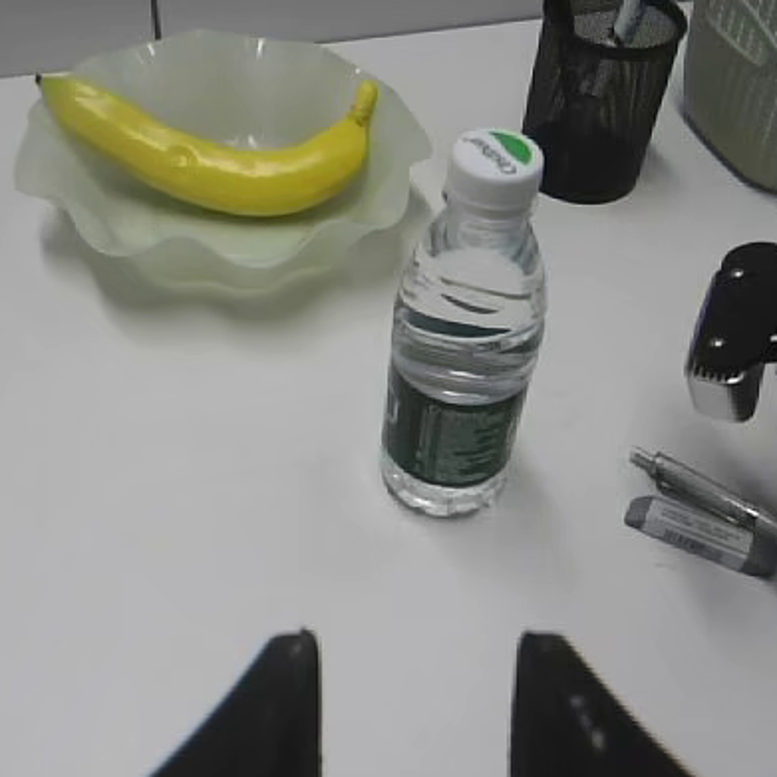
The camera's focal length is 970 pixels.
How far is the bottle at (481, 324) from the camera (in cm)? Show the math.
Actual size ≈ 5.5 cm
Opposite edges: (393, 316), (542, 330)
Apparent size = √((542 − 393)² + (330 − 316)²) = 150 px
Distance = focal length × actual size ÷ apparent size = 970 × 5.5 ÷ 150 = 35.6 cm
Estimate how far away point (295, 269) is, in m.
0.503
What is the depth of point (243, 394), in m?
0.473
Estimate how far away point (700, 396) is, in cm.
35.2
